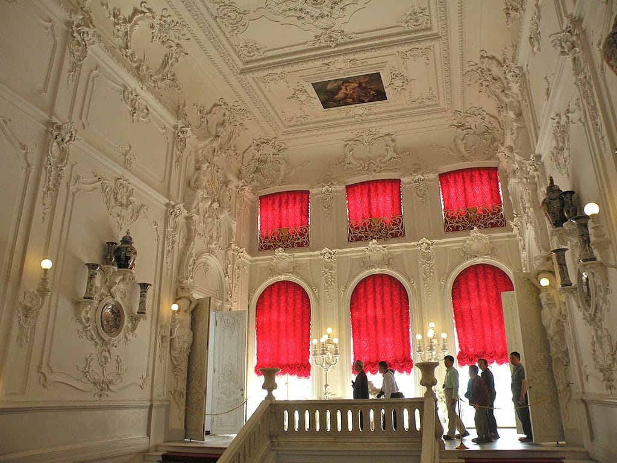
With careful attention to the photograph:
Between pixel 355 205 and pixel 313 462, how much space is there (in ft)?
26.9

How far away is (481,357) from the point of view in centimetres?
1167

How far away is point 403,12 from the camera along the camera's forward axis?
9625 mm

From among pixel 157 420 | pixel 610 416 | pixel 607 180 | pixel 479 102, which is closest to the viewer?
pixel 607 180

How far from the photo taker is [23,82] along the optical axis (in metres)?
6.89

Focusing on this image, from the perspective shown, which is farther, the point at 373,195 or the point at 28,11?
the point at 373,195

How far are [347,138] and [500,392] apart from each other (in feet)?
24.5

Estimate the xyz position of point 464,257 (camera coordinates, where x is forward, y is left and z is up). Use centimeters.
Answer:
(1253, -388, -64)

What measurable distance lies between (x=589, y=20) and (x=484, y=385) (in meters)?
5.64

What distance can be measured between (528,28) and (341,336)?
26.1 ft

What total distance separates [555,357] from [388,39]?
6777 millimetres

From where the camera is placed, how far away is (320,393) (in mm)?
12273

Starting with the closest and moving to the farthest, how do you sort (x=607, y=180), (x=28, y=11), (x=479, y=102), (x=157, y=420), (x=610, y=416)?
(x=607, y=180), (x=610, y=416), (x=28, y=11), (x=157, y=420), (x=479, y=102)

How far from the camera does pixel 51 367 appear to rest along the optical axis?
686 cm

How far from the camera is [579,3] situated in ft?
17.5

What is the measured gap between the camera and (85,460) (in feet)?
23.7

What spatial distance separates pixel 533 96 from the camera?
328 inches

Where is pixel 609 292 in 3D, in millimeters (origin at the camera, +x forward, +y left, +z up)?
(5371, -3211, -646)

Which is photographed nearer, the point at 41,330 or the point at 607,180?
the point at 607,180

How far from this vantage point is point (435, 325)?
480 inches

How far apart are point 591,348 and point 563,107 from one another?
309 cm

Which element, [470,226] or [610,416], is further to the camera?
[470,226]

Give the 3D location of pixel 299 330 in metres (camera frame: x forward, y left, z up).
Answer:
(13.05, 0.24, -2.57)
